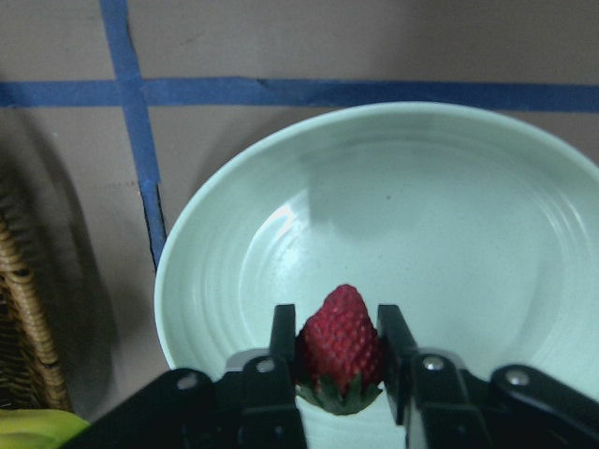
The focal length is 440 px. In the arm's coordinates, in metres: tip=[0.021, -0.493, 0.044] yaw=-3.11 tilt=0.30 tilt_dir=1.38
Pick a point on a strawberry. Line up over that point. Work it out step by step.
Strawberry: at (338, 345)
Going straight down, the gripper lands at: (338, 329)
Gap right in the image ≈ -0.001 m
Gap up in the image ≈ 0.014 m (as if seen from straight overhead; perspective puts the point's pixel below the landing spot)
Image right, in the arm's axes = (cos(yaw), sin(yaw)) = (cos(-3.11), sin(-3.11)) = (-1.000, -0.032)
Image up, in the arm's axes = (-sin(yaw), cos(yaw)) = (0.032, -1.000)
Move = gap right · image right + gap up · image up = -0.001 · (-1.000, -0.032) + 0.014 · (0.032, -1.000) = (0.001, -0.014) m
Target = tip + move = (0.021, -0.493) + (0.001, -0.014) = (0.022, -0.507) m
Length of the move = √(0.001² + (-0.014)²) = 0.014 m
Lined up already (within 0.02 m)? 0.014 < 0.02, so yes
